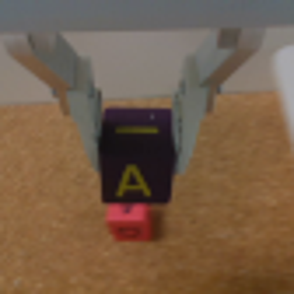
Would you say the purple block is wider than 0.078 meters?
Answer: No
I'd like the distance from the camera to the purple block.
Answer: Approximately 0.167 meters.
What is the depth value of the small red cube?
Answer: It's roughly 0.323 meters from the lens.
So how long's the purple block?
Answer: Somewhere around 0.047 meters.
